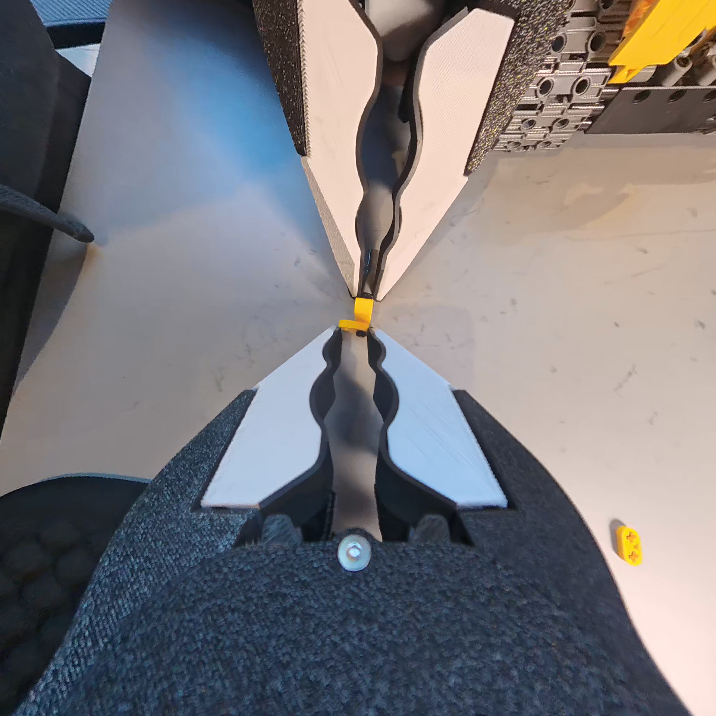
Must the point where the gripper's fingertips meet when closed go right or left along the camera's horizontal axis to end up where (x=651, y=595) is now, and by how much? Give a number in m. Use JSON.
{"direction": "right", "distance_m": 0.133}

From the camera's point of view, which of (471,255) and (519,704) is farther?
(471,255)

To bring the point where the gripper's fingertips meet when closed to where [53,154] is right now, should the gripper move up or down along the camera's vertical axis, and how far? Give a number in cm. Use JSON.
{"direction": "up", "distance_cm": 9.6}

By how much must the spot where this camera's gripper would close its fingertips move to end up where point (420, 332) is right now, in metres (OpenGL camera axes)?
(0.033, -0.001, -0.004)

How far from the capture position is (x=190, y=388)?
153mm

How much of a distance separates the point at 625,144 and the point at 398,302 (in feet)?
0.529

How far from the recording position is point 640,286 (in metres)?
0.159

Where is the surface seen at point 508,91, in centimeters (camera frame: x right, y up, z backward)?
(4.9, 8.7, -9.9)

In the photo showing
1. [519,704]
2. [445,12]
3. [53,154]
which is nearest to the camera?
[519,704]

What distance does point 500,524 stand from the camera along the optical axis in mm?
60

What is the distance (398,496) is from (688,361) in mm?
180

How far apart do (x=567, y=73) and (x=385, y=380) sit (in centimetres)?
15.7

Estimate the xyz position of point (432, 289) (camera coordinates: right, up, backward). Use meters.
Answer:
(0.039, 0.036, -0.160)

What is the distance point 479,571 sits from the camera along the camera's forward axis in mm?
49

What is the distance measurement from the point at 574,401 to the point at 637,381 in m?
0.034

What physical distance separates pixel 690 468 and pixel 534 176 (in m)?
0.168

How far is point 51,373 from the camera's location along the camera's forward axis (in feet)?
0.506

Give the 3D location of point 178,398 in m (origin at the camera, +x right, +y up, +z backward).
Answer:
(-0.091, -0.021, -0.152)

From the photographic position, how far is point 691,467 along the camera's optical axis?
0.145 meters

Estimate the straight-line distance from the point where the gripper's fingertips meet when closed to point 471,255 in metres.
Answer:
0.075

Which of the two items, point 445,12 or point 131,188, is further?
point 131,188

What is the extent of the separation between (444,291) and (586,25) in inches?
4.61

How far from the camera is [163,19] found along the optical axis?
186 mm

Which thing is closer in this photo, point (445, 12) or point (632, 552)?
point (445, 12)

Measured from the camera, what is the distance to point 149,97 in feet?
0.586

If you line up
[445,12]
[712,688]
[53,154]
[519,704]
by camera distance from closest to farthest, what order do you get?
1. [519,704]
2. [445,12]
3. [712,688]
4. [53,154]

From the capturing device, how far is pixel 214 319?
0.519 feet
